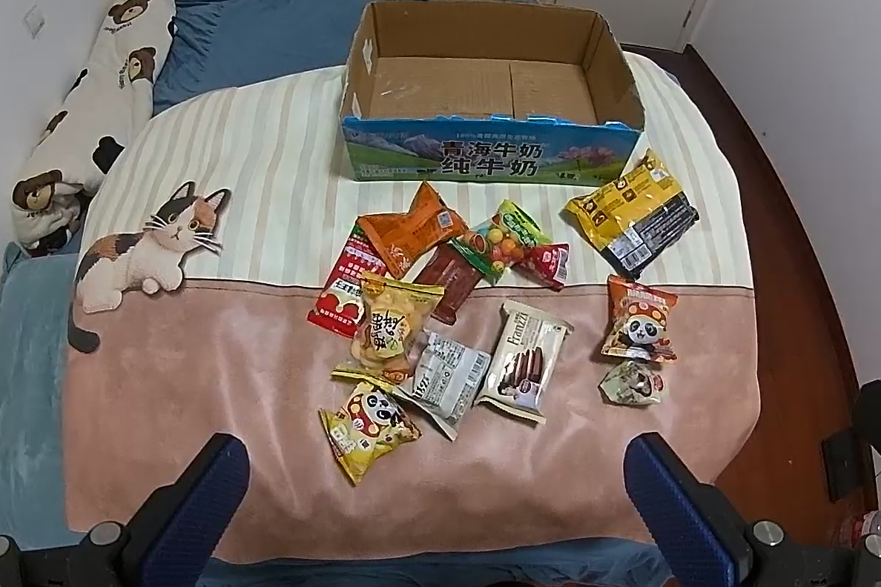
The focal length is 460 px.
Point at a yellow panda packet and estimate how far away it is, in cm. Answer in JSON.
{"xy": [366, 428], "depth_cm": 44.2}
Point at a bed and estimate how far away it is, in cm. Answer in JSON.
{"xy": [150, 466], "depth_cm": 41.2}
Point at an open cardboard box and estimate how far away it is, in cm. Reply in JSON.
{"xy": [492, 154], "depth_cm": 50.2}
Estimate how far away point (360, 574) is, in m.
0.615
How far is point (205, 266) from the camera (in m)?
0.489
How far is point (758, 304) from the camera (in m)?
1.428
